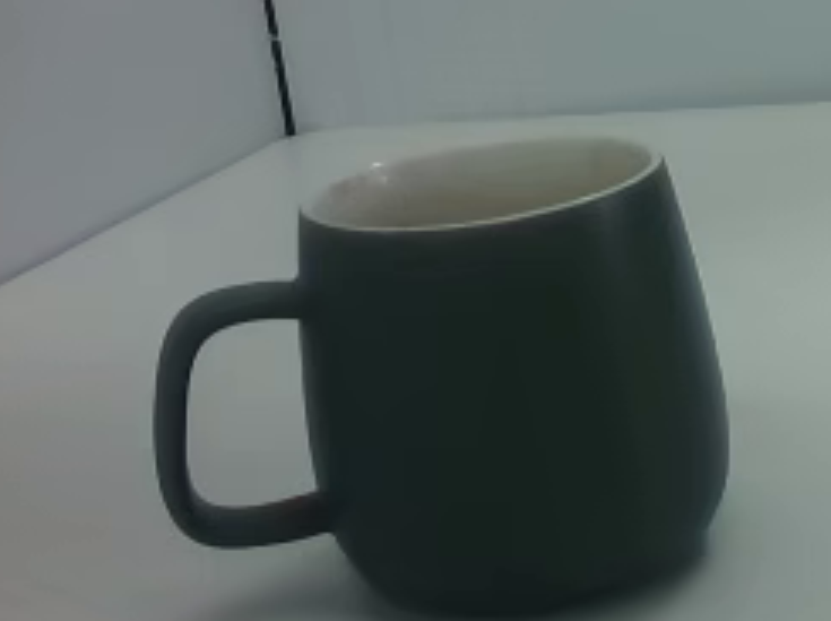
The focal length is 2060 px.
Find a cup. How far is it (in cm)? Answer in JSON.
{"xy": [496, 303], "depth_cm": 41.5}
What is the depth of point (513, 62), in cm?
92.9
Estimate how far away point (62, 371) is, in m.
0.664
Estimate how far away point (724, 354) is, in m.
0.588
